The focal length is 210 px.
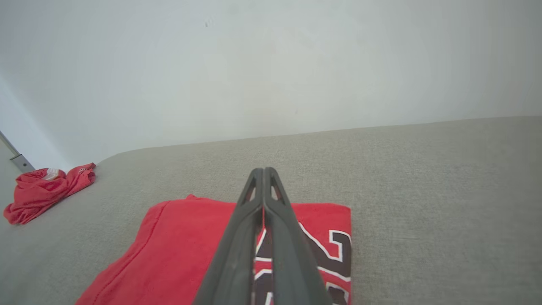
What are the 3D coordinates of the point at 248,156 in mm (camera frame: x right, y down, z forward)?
(-40, -22, 367)

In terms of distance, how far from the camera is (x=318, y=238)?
0.170m

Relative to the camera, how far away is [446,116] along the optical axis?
0.475 m

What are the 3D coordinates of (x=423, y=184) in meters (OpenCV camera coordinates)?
(0.168, 0.018, 0.225)

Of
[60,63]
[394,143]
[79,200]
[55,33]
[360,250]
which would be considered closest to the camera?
[360,250]

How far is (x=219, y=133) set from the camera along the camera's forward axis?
659 mm

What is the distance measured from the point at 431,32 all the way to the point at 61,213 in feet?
2.581

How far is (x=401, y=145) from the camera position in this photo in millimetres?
302

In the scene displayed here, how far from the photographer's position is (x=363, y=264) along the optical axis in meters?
0.170

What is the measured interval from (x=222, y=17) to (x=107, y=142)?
0.682m

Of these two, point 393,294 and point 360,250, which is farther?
point 360,250

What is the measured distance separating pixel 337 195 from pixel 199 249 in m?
0.156

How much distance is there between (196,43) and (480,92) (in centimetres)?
67.7

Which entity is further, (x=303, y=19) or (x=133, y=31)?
(x=133, y=31)

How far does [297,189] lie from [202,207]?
0.116 metres

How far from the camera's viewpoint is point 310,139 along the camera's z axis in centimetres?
38.5

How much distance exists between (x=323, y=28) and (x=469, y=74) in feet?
1.070

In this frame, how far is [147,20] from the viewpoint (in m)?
0.534

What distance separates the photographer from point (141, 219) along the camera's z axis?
281 millimetres

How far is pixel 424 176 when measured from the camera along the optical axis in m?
0.236

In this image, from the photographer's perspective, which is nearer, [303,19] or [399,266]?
[399,266]

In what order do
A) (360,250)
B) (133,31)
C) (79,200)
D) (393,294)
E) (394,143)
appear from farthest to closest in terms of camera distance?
(133,31), (79,200), (394,143), (360,250), (393,294)

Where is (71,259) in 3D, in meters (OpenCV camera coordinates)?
(-0.256, 0.118, 0.254)
